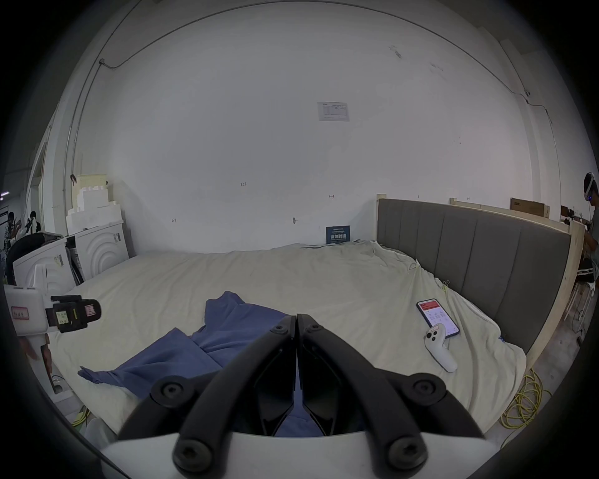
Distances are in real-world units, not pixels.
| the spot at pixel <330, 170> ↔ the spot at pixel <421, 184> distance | 77.0 cm |
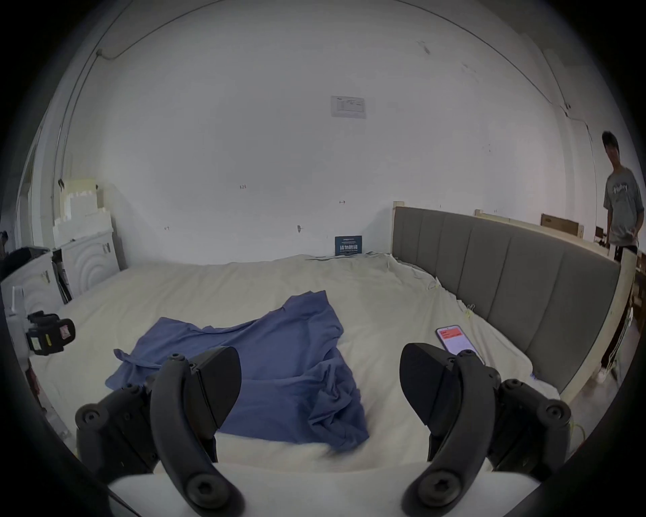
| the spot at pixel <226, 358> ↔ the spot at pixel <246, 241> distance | 116.7 cm |
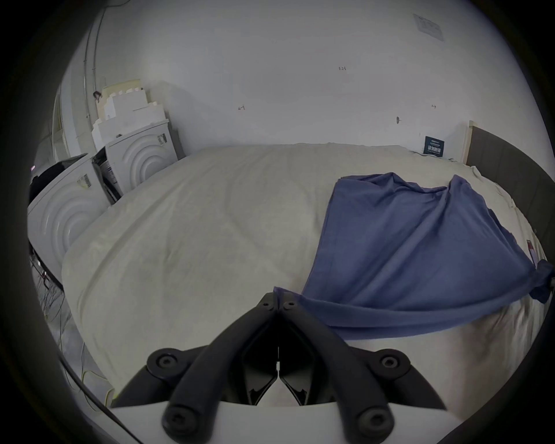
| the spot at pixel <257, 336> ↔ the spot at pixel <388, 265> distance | 20.7 cm |
